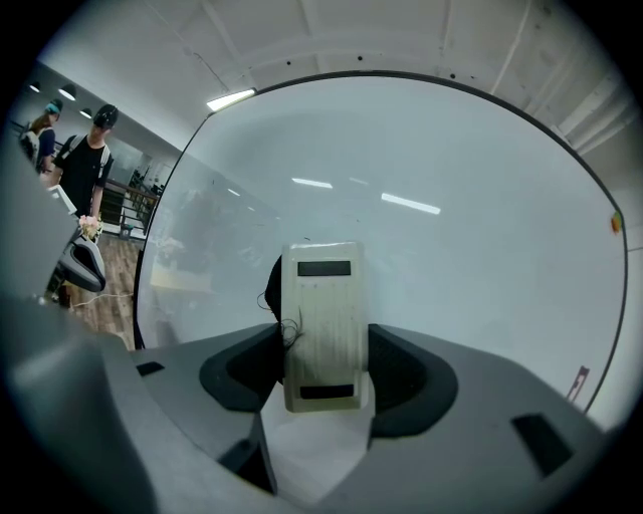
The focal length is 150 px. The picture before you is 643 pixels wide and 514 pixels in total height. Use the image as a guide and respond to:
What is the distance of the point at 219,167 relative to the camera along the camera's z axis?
225mm

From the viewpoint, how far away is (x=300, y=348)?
0.081m

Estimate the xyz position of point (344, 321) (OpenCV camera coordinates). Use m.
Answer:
(0.013, 0.041, 0.084)

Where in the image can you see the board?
(578, 380)

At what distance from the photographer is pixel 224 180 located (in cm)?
20.7

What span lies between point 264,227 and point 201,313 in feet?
0.523

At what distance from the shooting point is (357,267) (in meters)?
0.094

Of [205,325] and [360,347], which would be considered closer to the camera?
[360,347]

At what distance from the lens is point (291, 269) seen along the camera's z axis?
9.3cm

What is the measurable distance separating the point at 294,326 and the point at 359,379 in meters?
0.052

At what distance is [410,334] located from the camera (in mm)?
72

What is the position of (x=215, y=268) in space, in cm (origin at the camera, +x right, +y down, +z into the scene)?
(-14.0, 2.2, 17.5)

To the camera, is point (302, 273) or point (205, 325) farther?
point (205, 325)

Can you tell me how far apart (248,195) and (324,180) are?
0.333 ft

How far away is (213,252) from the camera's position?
0.181 metres

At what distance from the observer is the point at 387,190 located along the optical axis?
12.5cm

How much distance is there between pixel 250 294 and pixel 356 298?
0.377ft

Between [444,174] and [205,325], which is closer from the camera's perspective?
[444,174]

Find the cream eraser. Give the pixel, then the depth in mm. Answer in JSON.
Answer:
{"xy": [323, 327], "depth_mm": 83}
